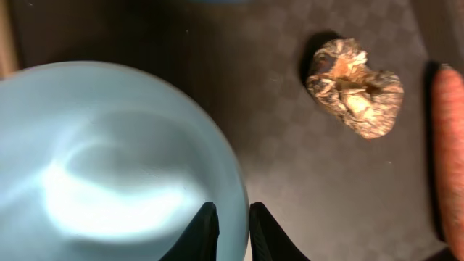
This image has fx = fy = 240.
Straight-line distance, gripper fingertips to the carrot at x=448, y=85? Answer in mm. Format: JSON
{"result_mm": 163}
